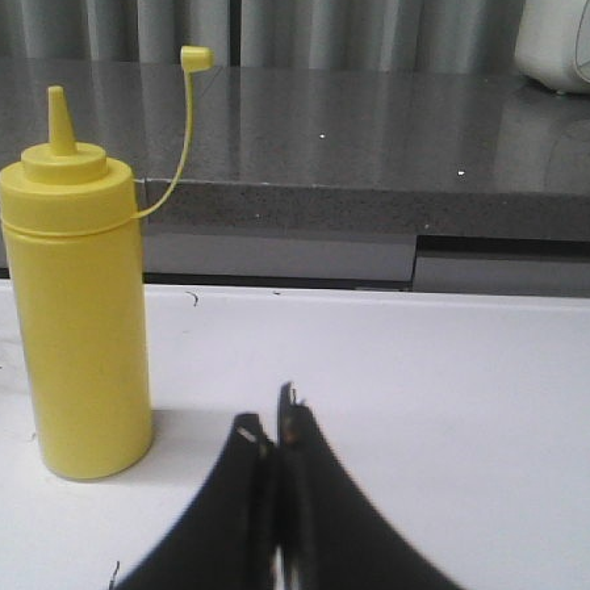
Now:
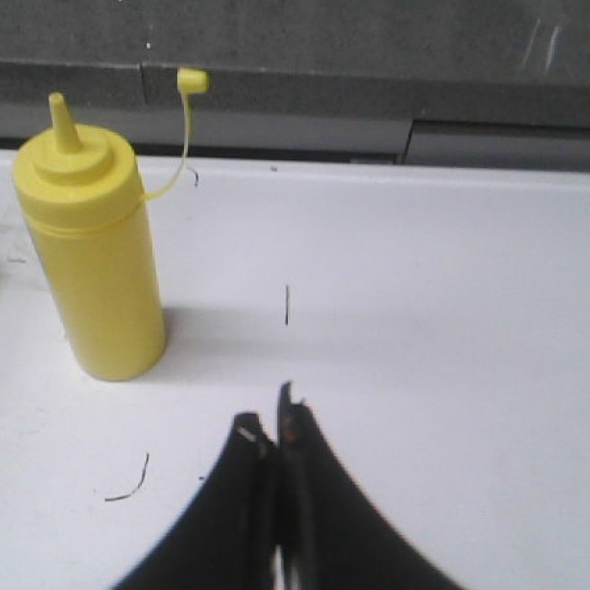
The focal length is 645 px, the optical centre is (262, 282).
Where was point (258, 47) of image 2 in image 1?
[259, 172]
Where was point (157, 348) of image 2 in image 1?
[141, 443]
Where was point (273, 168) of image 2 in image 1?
[276, 293]
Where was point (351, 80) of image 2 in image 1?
[353, 194]
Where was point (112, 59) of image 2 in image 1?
hidden
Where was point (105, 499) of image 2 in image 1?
out of view
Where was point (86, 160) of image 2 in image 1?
[79, 160]
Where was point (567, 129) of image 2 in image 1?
[575, 249]
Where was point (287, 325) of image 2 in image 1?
hidden
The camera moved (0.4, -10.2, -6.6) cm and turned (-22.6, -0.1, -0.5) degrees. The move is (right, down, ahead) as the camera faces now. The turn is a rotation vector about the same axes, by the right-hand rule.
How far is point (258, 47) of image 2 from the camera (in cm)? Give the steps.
Match in image 1: (259, 172)
Lens distortion: small
With the camera's turn undone = (259, 172) rotated by (22.6, 0.1, 0.5) degrees = (262, -125)
Disparity in y = -125 − 47 = -172 px
Pixels from centre = -125 − 282 = -407 px
Depth = (focal length × move down − pixels from centre × move ahead) ÷ disparity = (645 × (-10.2) − (-407) × (-6.6)) ÷ (-172) = (-6579 − 2686.2) ÷ (-172) = -9265.2 ÷ (-172) = 53.9 cm
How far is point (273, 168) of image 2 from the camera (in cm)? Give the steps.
Match in image 1: (276, 293)
Lens distortion: small
With the camera's turn undone = (276, 293) rotated by (22.6, 0.1, 0.5) degrees = (279, 26)
Disparity in y = 26 − 168 = -142 px
Pixels from centre = 26 − 282 = -256 px
Depth = (focal length × move down − pixels from centre × move ahead) ÷ disparity = (645 × (-10.2) − (-256) × (-6.6)) ÷ (-142) = (-6579 − 1689.6) ÷ (-142) = -8268.6 ÷ (-142) = 58.2 cm
